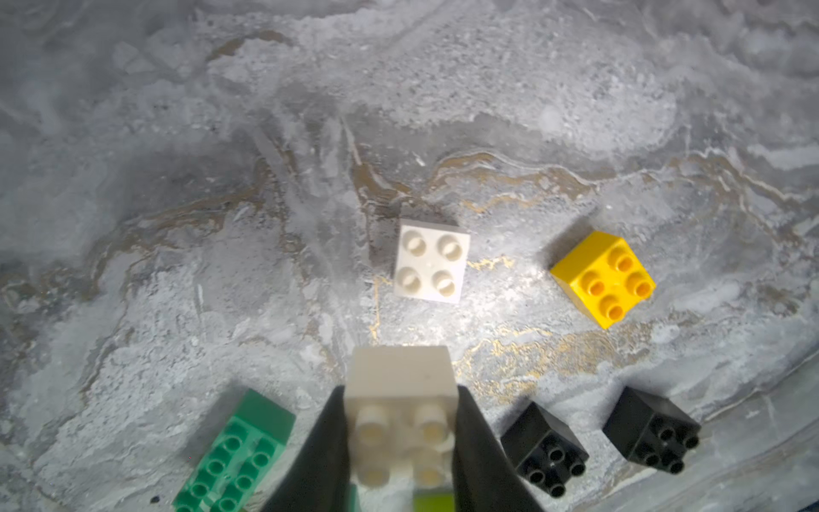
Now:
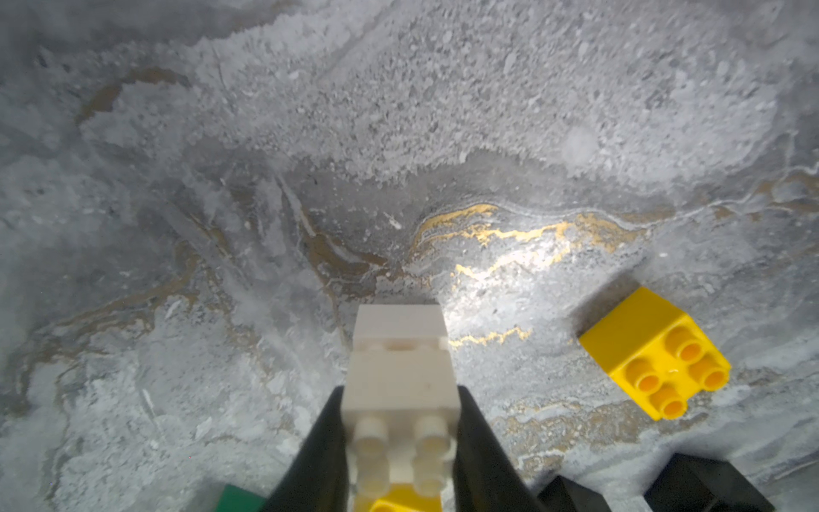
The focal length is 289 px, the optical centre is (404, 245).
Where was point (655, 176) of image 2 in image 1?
[601, 146]
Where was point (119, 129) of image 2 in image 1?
[235, 69]
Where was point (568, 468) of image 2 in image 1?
[541, 395]
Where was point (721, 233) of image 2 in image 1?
[648, 194]
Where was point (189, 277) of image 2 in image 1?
[259, 187]
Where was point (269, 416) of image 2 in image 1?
[299, 321]
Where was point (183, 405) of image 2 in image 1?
[229, 304]
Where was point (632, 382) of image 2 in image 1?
[585, 288]
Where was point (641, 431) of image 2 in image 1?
[598, 362]
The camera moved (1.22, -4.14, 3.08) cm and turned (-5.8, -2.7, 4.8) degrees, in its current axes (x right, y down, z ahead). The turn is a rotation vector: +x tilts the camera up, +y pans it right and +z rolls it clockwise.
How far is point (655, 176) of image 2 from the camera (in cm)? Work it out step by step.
In image 1: (601, 146)
Lens distortion: small
Without the rotation = (601, 146) rotated by (5.8, 2.7, -4.8) degrees = (620, 89)
Shift in y = 89 − 176 = -87 px
Pixels from centre = 89 − 245 = -156 px
Depth = (focal length × move down − pixels from centre × move ahead) ÷ shift = (289 × (-4.14) − (-156) × 3.08) ÷ (-87) = (-1196.46 − (-480.48)) ÷ (-87) = -715.98 ÷ (-87) = 8.2 cm
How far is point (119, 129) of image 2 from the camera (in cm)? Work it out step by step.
In image 1: (235, 69)
Lens distortion: small, but non-square pixels can throw off triangulation
Estimated depth ≈ 8.0 cm
